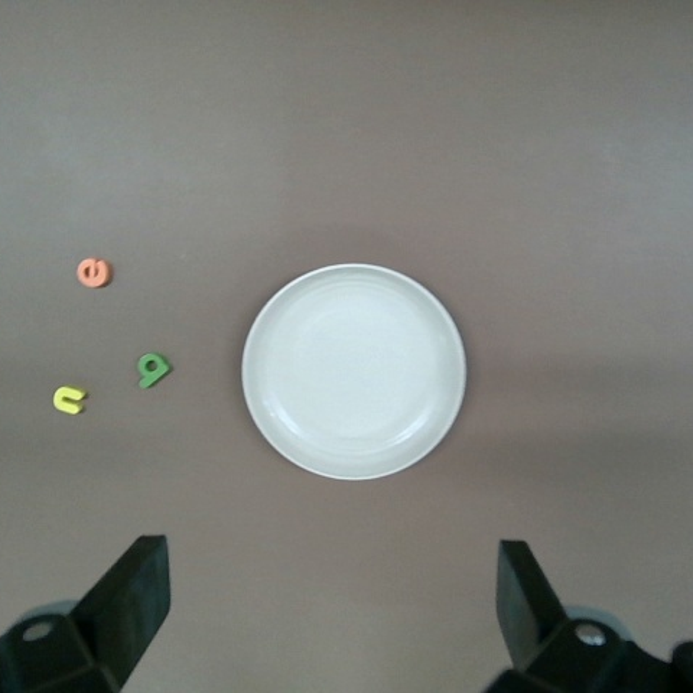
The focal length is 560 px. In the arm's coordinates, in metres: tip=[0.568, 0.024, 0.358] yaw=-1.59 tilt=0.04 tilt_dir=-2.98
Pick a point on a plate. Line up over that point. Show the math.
Plate: at (357, 368)
Spot straight below the gripper: (356, 354)
Error right in the picture ≈ 0.000 m
Error up in the picture ≈ -0.014 m
Picture right, in the arm's axes = (cos(yaw), sin(yaw)) = (cos(-1.59), sin(-1.59)) = (-0.019, -1.000)
Picture up, in the arm's axes = (-sin(yaw), cos(yaw)) = (1.000, -0.019)
Move = error right · picture right + error up · picture up = 0.000 · (-0.019, -1.000) + (-0.014) · (1.000, -0.019) = (-0.014, 0.000) m
New position = tip + move = (0.568, 0.024) + (-0.014, 0.000) = (0.554, 0.024) m
Distance to move = √((-0.014)² + 0.000²) = 0.014 m
Lined up to begin with (within 0.02 m)? 0.014 < 0.02, so yes
